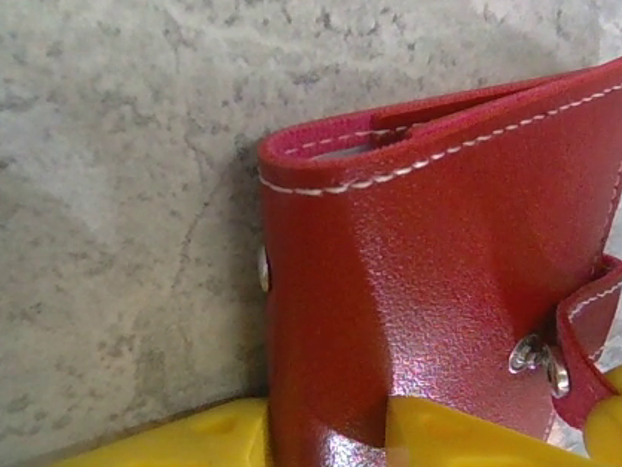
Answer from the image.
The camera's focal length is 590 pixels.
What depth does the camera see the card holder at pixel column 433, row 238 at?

around 7.8 cm

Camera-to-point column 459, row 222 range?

around 8.0 cm

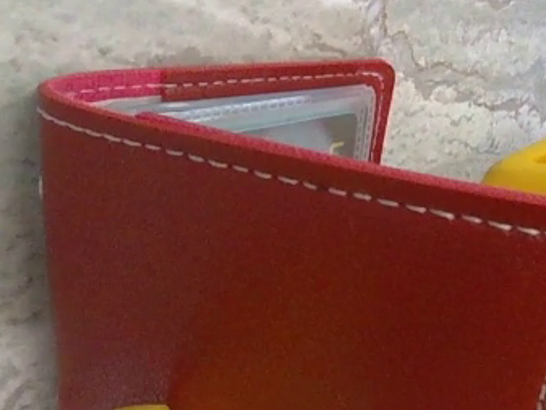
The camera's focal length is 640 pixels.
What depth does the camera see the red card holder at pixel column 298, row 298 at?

around 7.7 cm

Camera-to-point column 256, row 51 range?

around 12.1 cm

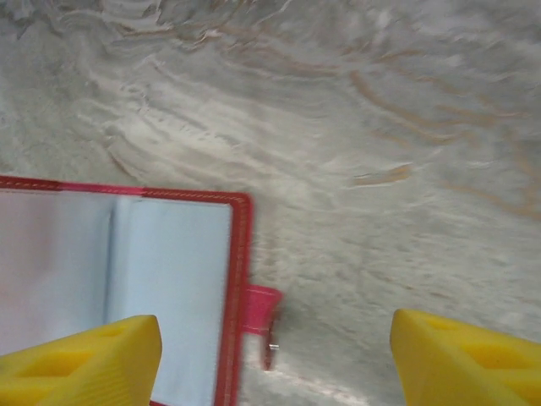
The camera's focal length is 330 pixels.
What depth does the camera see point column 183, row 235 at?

around 16.4 cm

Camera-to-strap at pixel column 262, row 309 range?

around 14.9 cm

